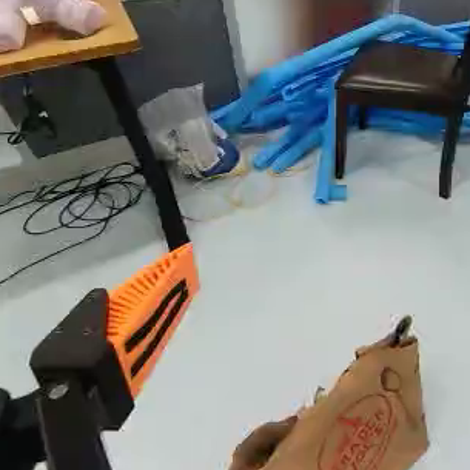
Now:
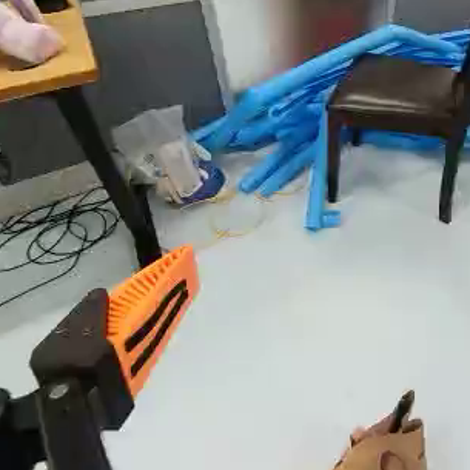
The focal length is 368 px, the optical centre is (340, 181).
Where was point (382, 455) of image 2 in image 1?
[383, 370]
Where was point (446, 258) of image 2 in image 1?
[444, 228]
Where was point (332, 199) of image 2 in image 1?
[339, 175]
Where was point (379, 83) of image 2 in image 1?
[385, 67]
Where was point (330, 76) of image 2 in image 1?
[339, 62]
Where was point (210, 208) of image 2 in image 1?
[226, 182]
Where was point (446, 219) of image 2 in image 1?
[445, 195]
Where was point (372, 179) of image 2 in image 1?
[376, 159]
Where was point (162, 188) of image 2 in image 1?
[183, 163]
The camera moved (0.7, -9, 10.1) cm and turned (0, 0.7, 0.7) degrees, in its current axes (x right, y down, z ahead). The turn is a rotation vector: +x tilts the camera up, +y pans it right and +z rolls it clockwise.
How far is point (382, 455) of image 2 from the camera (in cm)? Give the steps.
Match in image 1: (383, 370)
Lens distortion: small
Without the rotation = (383, 370) rotated by (0, -0.7, -0.7) degrees = (381, 369)
Parallax in y = 369 − 455 = -86 px
Pixels from centre = 369 − 181 = 188 px
Depth = (focal length × move down − pixels from centre × move ahead) ÷ parallax = (368 × (-9) − 188 × 10.1) ÷ (-86) = (-3312 − 1898.8) ÷ (-86) = -5210.8 ÷ (-86) = 60.6 cm
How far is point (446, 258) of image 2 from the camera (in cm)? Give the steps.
Match in image 1: (444, 228)
Lens distortion: small
Without the rotation = (444, 228) rotated by (0, -0.7, -0.7) degrees = (440, 227)
Parallax in y = 227 − 258 = -31 px
Pixels from centre = 227 − 181 = 46 px
Depth = (focal length × move down − pixels from centre × move ahead) ÷ parallax = (368 × (-9) − 46 × 10.1) ÷ (-31) = (-3312 − 464.6) ÷ (-31) = -3776.6 ÷ (-31) = 121.8 cm
